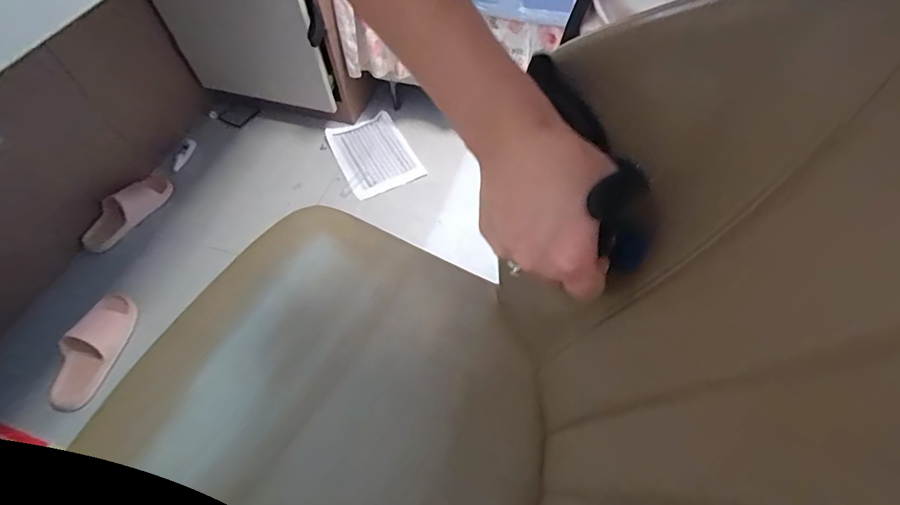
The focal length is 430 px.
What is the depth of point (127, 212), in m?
1.131
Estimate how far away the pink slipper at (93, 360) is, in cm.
93.4
